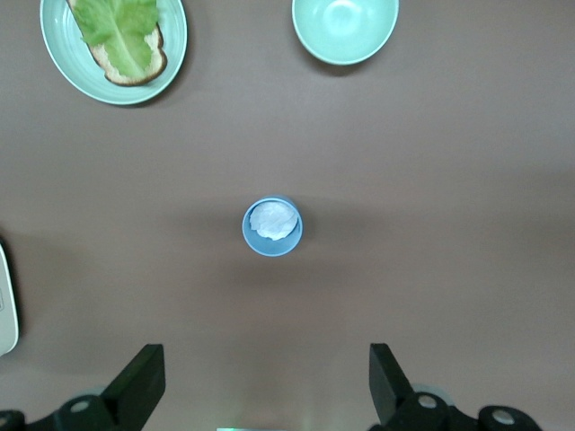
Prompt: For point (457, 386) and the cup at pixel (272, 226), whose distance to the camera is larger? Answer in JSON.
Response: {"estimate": "point (457, 386)"}

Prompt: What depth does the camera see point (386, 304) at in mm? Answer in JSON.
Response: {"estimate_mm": 591}

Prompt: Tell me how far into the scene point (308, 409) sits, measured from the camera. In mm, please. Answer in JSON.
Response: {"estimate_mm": 643}

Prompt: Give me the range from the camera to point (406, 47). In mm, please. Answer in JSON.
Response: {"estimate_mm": 496}

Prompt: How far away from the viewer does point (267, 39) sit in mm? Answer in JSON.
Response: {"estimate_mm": 496}

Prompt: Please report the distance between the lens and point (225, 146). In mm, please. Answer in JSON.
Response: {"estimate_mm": 532}

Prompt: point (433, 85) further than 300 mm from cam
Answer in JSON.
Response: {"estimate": true}

